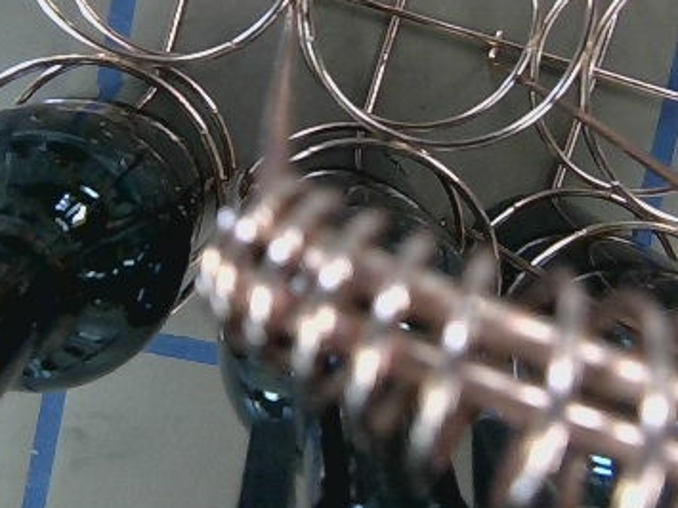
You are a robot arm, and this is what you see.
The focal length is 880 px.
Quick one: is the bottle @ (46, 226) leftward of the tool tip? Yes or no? Yes.
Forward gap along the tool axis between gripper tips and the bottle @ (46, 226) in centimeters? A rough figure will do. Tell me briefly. It's 4 cm.
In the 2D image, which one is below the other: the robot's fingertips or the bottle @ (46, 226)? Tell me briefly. In the 2D image, the robot's fingertips are below the bottle @ (46, 226).
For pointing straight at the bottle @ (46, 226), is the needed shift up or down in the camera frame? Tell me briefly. Up.
